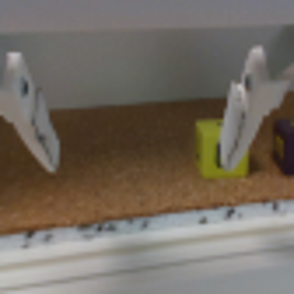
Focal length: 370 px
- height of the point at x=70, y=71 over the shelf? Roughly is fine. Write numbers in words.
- forty-four millimetres
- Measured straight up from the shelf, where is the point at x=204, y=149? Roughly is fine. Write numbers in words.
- twenty-three millimetres
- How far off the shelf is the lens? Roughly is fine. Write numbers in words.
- one hundred fifteen millimetres
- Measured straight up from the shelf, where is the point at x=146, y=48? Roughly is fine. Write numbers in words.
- seventy millimetres
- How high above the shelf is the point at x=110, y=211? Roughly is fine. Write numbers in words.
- zero millimetres
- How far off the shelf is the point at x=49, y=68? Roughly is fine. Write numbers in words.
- fifty millimetres
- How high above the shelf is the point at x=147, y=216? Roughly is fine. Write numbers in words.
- zero millimetres
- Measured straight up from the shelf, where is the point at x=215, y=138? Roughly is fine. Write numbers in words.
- thirty-one millimetres
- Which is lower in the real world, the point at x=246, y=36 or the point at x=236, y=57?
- the point at x=236, y=57
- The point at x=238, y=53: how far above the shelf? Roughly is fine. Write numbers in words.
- fifty-eight millimetres
